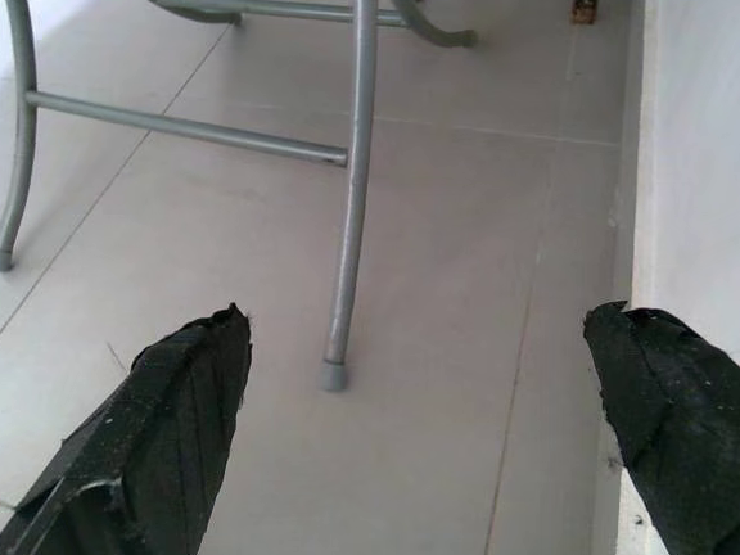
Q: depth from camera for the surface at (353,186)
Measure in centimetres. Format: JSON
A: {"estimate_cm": 50.4}
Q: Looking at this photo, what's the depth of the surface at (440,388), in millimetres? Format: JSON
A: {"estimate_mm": 517}
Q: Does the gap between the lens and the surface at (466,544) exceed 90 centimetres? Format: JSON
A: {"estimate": false}
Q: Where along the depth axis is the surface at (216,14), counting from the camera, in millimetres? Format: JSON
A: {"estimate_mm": 871}
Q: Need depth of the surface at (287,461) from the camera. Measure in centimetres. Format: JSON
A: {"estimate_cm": 48.7}
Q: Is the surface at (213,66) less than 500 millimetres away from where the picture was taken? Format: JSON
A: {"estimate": false}
